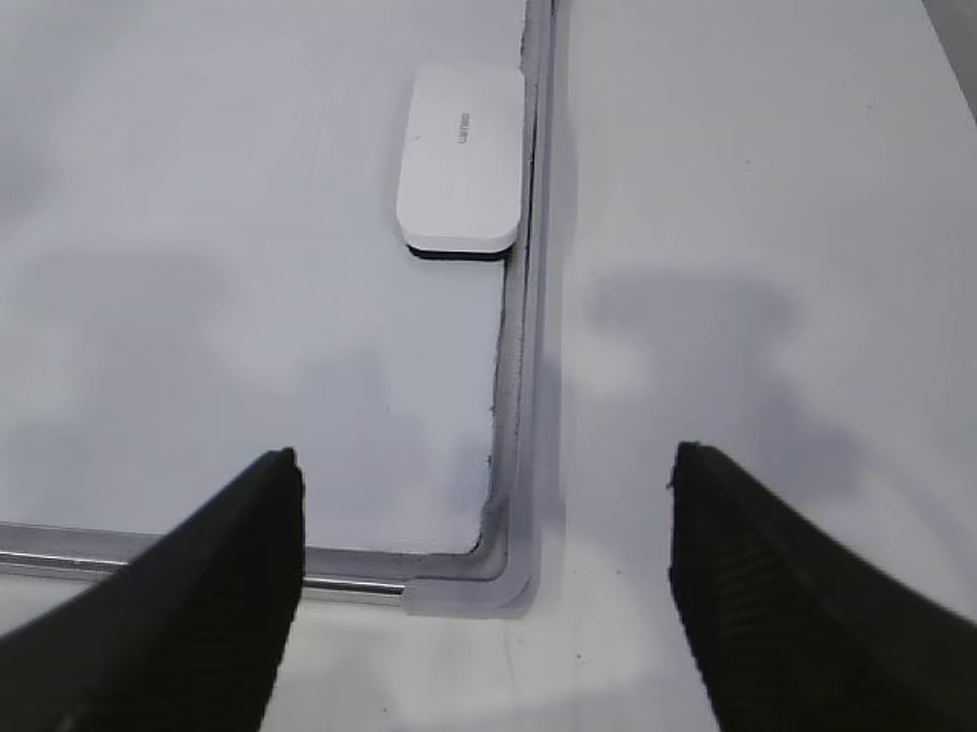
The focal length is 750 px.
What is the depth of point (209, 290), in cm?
37.3
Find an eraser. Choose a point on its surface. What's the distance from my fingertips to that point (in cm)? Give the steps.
Where the fingertips would meet: at (484, 495), depth: about 12.1 cm
Eraser: at (461, 157), depth: about 38.0 cm
Forward = object depth - fingertip depth = 38.0 - 12.1 = 25.9 cm
Right of the fingertips: about -1.4 cm
Down from the fingertips: about -11.7 cm
Total distance = sqrt(forward^2 + right^2 + down^2) = sqrt(25.9^2 + (-1.4)^2 + (-11.7)^2) = 28.5 cm
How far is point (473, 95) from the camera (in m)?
0.41
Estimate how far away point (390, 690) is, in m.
0.28
